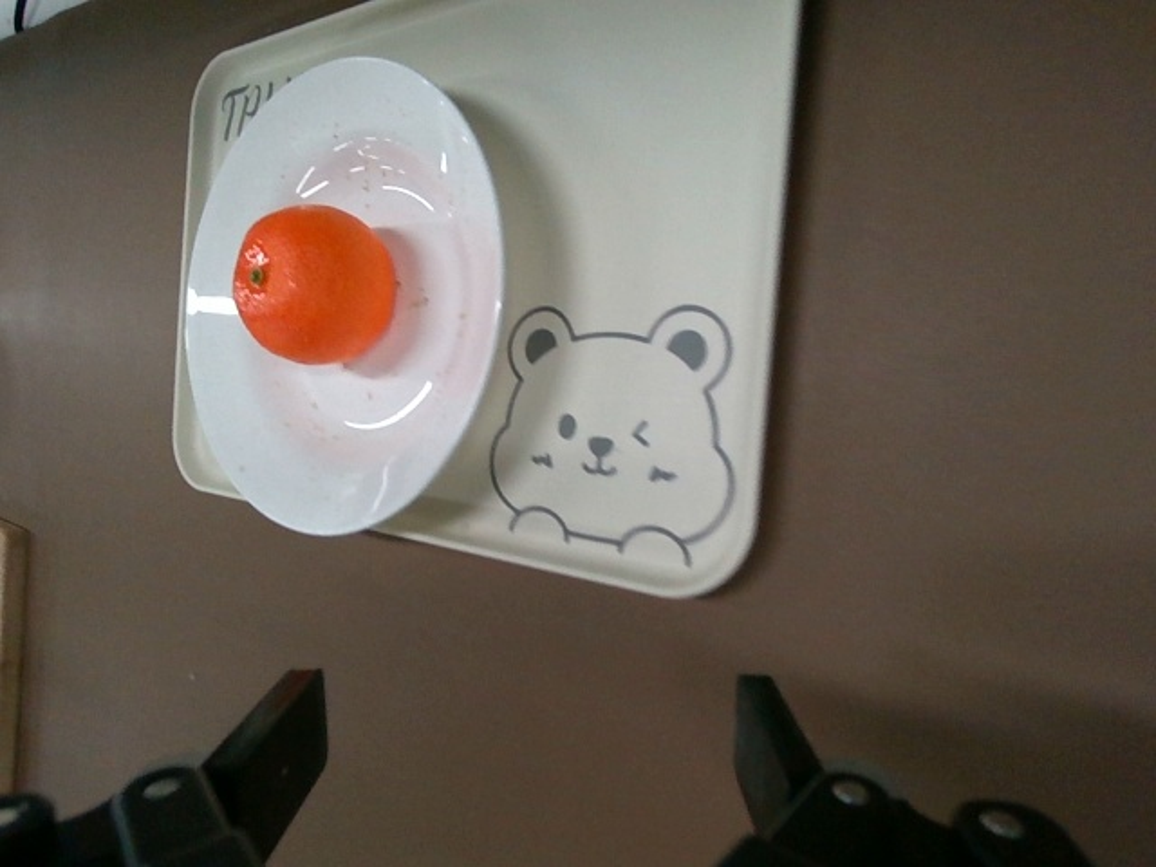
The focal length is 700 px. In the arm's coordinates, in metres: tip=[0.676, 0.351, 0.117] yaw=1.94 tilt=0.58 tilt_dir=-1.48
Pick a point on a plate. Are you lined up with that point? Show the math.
Plate: at (331, 447)
Where the gripper would land: (721, 600)
Error right in the image ≈ -0.217 m
Error up in the image ≈ 0.063 m
Image right, in the arm's axes = (cos(yaw), sin(yaw)) = (cos(1.94), sin(1.94)) = (-0.361, 0.933)
Image up, in the arm's axes = (-sin(yaw), cos(yaw)) = (-0.933, -0.361)
Move = error right × image right + error up × image up = -0.217 × (-0.361, 0.933) + 0.063 × (-0.933, -0.361) = (0.020, -0.225) m
New position = tip + move = (0.676, 0.351) + (0.020, -0.225) = (0.696, 0.126) m
Length of the move = √(0.020² + (-0.225)²) = 0.226 m
Lined up (within 0.02 m)? 0.226 ≥ 0.02, so no
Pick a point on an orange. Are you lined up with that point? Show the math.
Orange: at (315, 280)
Where the gripper would land: (721, 600)
Error right in the image ≈ -0.159 m
Error up in the image ≈ 0.135 m
Image right, in the arm's axes = (cos(yaw), sin(yaw)) = (cos(1.94), sin(1.94)) = (-0.361, 0.933)
Image up, in the arm's axes = (-sin(yaw), cos(yaw)) = (-0.933, -0.361)
Move = error right × image right + error up × image up = -0.159 × (-0.361, 0.933) + 0.135 × (-0.933, -0.361) = (-0.069, -0.197) m
New position = tip + move = (0.676, 0.351) + (-0.069, -0.197) = (0.607, 0.154) m
Length of the move = √((-0.069)² + (-0.197)²) = 0.209 m
Lined up (within 0.02 m)? 0.209 ≥ 0.02, so no
